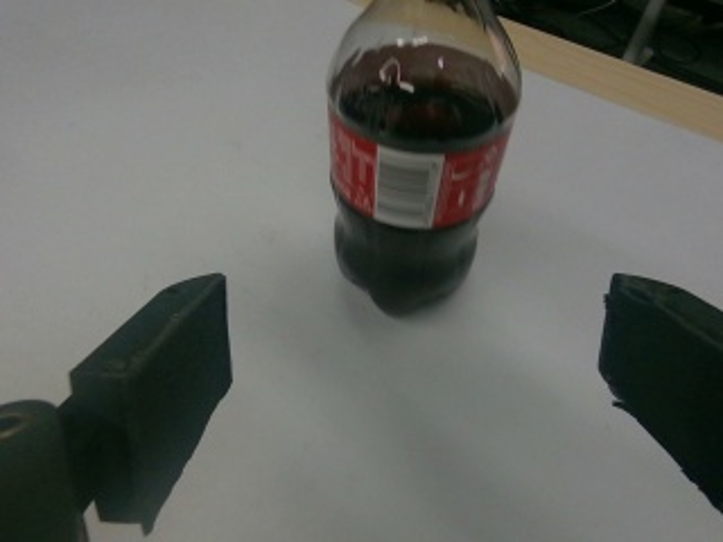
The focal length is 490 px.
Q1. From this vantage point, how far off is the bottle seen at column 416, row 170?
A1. about 16.1 centimetres

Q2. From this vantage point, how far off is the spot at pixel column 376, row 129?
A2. about 15.7 centimetres

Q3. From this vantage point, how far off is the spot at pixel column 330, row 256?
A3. about 24.4 centimetres

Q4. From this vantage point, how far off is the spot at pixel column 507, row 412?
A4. about 19.7 centimetres

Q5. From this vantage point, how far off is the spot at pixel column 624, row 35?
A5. about 146.0 centimetres

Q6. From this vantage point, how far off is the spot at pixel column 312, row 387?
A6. about 20.2 centimetres

